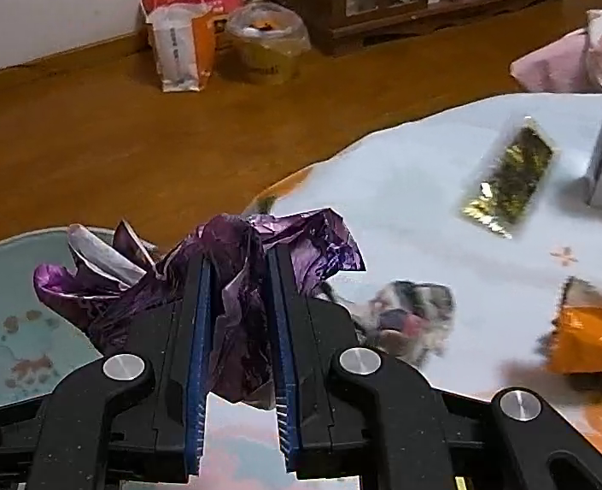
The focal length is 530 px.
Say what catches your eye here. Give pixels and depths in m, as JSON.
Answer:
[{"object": "gold sachet", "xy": [507, 179], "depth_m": 0.359}, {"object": "crumpled purple wrapper", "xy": [238, 256], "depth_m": 0.119}]

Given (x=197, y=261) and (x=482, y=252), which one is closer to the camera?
(x=197, y=261)

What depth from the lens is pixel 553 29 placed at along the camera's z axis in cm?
201.8

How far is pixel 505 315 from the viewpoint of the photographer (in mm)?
303

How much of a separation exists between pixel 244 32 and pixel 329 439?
166.2cm

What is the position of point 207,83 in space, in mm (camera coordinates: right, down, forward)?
(-313, -544, 1711)

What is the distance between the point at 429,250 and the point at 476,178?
8.0 cm

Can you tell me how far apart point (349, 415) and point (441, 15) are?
7.043 feet

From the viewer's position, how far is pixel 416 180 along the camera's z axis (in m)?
0.380

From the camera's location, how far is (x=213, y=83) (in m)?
1.712

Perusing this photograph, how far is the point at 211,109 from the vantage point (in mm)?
1599

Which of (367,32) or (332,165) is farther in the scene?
(367,32)

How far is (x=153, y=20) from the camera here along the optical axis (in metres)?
1.539

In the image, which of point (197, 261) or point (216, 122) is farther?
point (216, 122)

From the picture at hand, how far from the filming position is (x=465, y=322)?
0.988 ft

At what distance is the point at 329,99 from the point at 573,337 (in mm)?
1472

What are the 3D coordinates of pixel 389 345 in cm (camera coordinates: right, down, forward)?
(4.5, 5.1, 26.0)

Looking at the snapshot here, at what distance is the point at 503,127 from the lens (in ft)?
1.368
